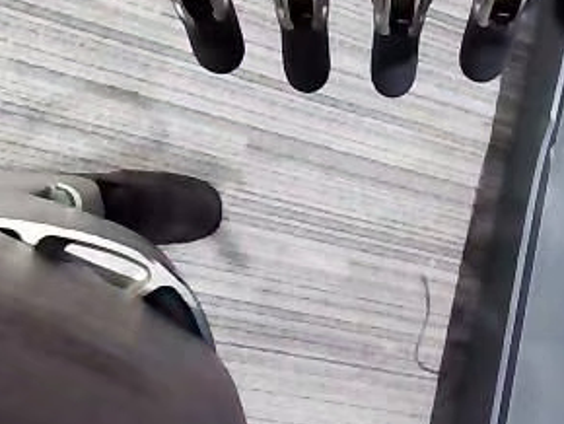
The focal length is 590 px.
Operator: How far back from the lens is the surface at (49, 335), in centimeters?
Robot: That's 14.2 cm.
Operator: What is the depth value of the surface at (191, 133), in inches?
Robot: Somewhere near 23.4 in.
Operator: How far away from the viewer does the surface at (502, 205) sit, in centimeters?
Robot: Approximately 59.7 cm.
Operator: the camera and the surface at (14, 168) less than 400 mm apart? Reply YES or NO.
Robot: NO
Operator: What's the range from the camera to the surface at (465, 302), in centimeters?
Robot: About 61.7 cm.
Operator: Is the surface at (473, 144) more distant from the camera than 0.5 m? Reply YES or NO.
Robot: YES
